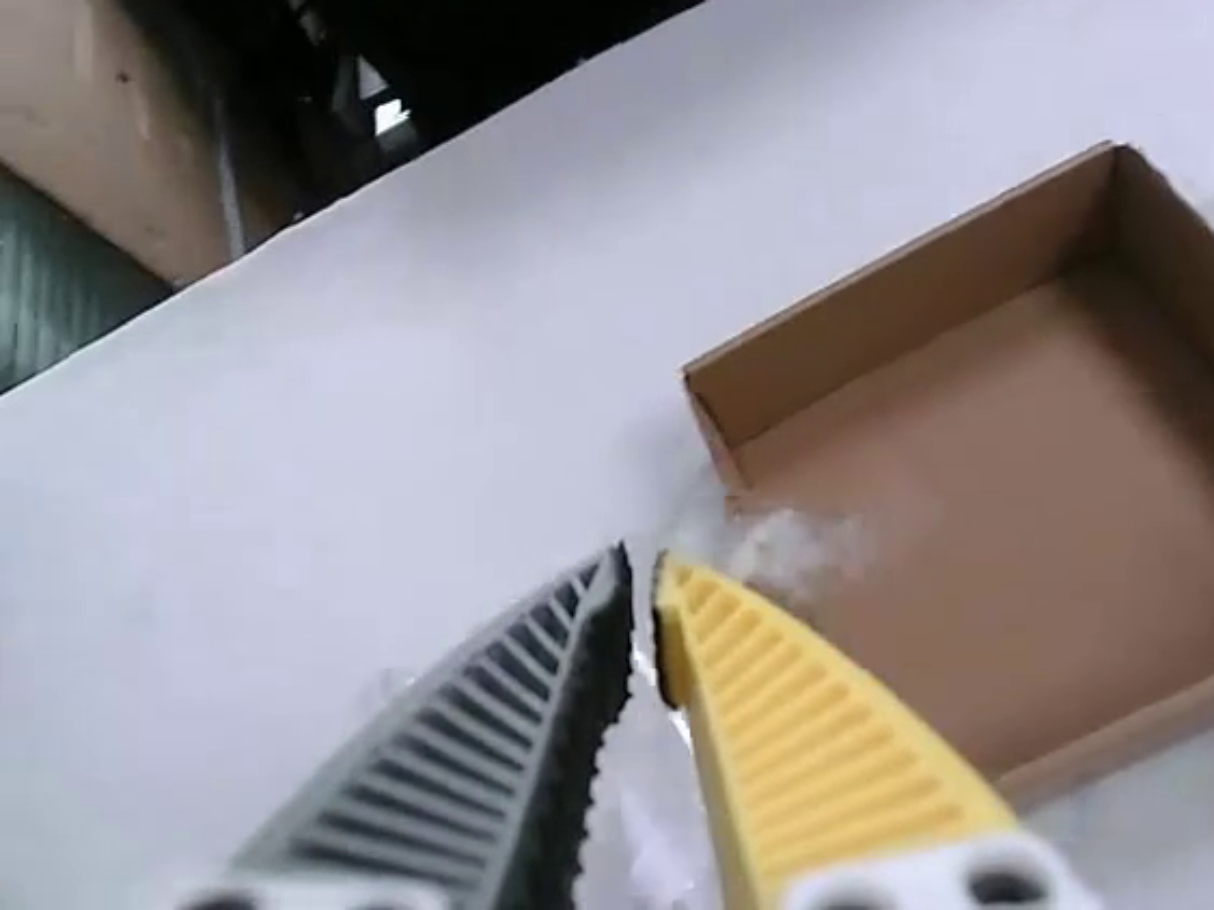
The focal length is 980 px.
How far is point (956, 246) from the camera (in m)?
0.303
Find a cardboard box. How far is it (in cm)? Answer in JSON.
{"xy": [915, 315], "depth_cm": 32.4}
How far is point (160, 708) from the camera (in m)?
0.372
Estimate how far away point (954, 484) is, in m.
0.323
